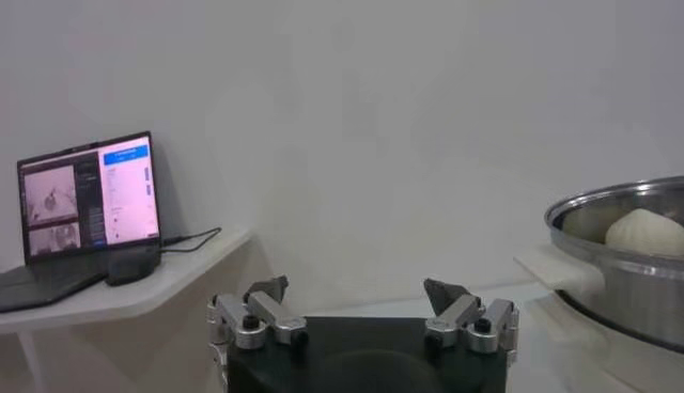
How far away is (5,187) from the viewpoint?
0.846 meters

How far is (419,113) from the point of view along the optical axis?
2.219ft

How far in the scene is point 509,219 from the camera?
67.9cm

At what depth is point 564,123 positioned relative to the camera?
2.098 ft

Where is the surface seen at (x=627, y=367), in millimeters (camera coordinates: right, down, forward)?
(240, 143, 294)

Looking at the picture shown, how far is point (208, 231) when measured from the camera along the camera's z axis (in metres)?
0.778

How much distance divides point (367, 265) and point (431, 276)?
0.133 m

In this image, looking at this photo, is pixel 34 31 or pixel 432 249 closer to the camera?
pixel 432 249

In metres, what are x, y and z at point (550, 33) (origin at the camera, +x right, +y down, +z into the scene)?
(0.370, -0.293, 0.621)

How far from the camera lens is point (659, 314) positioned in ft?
0.846

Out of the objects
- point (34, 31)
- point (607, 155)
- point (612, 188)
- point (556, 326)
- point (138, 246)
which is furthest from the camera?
point (34, 31)

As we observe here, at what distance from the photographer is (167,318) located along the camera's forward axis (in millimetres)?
834

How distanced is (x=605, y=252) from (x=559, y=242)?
5.8 cm

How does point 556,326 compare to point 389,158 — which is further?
point 389,158

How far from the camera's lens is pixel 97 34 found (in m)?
0.753

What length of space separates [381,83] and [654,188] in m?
0.450

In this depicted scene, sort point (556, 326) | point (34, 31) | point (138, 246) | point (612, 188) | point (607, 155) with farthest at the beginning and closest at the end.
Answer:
point (34, 31) → point (138, 246) → point (607, 155) → point (612, 188) → point (556, 326)

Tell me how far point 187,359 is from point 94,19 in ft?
2.611

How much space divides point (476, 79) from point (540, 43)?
12.4 centimetres

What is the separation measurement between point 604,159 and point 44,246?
3.861 ft

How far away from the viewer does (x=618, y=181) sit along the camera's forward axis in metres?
0.640

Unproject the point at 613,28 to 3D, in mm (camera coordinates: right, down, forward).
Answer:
(470, -295, 605)

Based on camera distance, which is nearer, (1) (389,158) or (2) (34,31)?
(1) (389,158)
